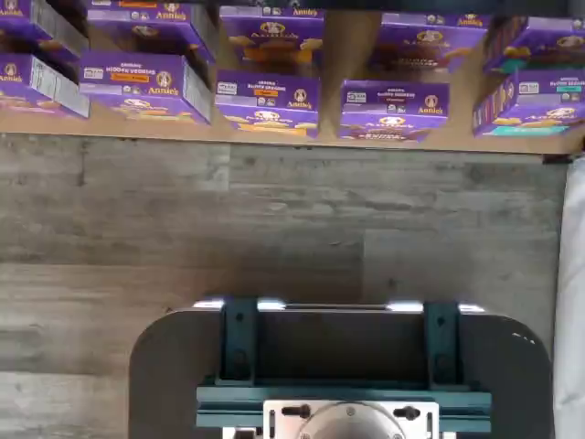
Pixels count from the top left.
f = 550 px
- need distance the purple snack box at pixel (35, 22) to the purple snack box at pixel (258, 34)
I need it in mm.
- 304mm
